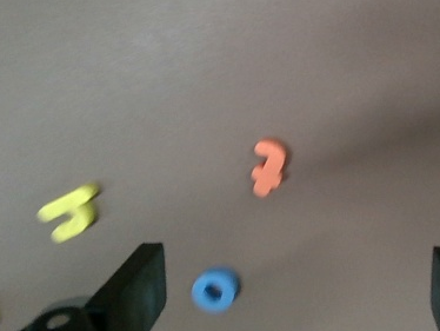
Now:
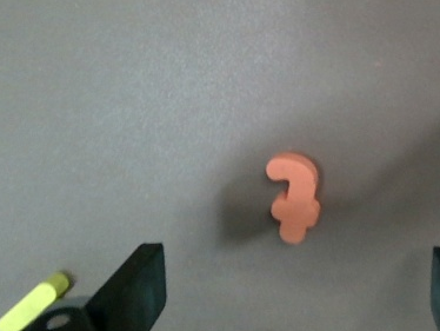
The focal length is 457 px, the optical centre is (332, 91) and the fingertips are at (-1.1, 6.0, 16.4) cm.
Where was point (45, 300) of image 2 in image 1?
[82, 199]
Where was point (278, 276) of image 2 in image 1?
[244, 215]
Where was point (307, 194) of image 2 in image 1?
[277, 168]
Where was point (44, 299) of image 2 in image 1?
[81, 198]
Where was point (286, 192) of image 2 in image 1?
[263, 164]
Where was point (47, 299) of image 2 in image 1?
[83, 199]
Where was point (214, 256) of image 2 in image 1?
[203, 196]
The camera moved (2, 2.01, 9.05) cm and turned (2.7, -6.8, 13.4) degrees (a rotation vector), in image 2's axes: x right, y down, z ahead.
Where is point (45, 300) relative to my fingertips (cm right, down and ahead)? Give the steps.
In image 1: (82, 199)
Lens distortion: small
With the camera's turn undone = (82, 199) rotated by (-2.7, 6.8, -13.4) degrees = (177, 263)
Disparity in x = 177 - 45 = 132 px
Pixels from centre = 177 - 332 = -155 px
Depth = (focal length · move right - pixels from centre · move ahead) / disparity = (457 · 2 - (-155) · 9.05) / 132 = (914 - (-1402.75)) / 132 = 2316.75 / 132 = 17.6 cm
Right of the camera = (x - centre x) · depth / focal length = (45 - 332) · 17.6 / 457 = -11.1 cm
Down from the camera = (y - centre y) · depth / focal length = (300 - 91) · 17.6 / 457 = 8.0 cm
Offset = (right, down, depth) - fingertips = (-11.1, 8.0, 17.6) - (-1.1, 6.0, 16.4) = (-10.0, 2.0, 1.2) cm
Between the fingers? no
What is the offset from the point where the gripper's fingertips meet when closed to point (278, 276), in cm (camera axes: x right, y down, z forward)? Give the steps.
In image 1: (244, 215)
Lens distortion: small
With the camera's turn undone = (244, 215) rotated by (-2.7, 6.8, -13.4) degrees = (331, 248)
Disparity in x = 331 - 278 = 53 px
Pixels from centre = 331 - 332 = -1 px
Depth = (focal length · move right - pixels from centre · move ahead) / disparity = (457 · 2 - (-1) · 9.05) / 53 = (914 - (-9.05)) / 53 = 923.05 / 53 = 17.4 cm
Right of the camera = (x - centre x) · depth / focal length = (278 - 332) · 17.4 / 457 = -2.1 cm
Down from the camera = (y - centre y) · depth / focal length = (276 - 91) · 17.4 / 457 = 7.0 cm
Offset = (right, down, depth) - fingertips = (-2.1, 7.0, 17.4) - (-1.1, 6.0, 16.4) = (-1.0, 1.0, 1.0) cm
Between the fingers? maybe
